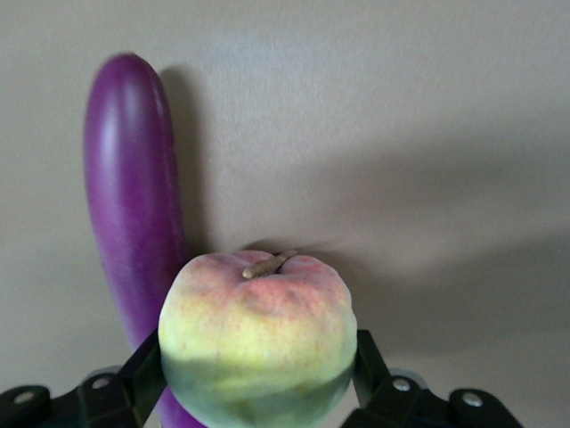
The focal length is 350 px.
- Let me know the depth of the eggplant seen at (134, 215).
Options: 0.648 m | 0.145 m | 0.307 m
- 0.145 m
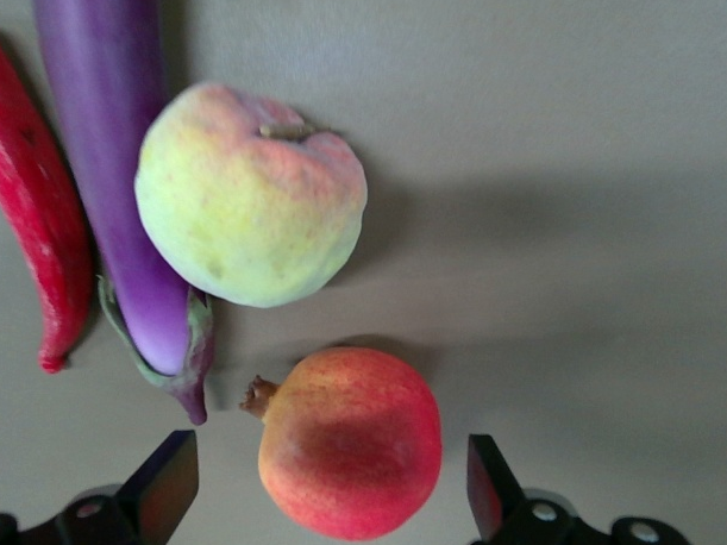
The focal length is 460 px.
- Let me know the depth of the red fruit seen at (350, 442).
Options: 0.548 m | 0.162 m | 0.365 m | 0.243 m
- 0.162 m
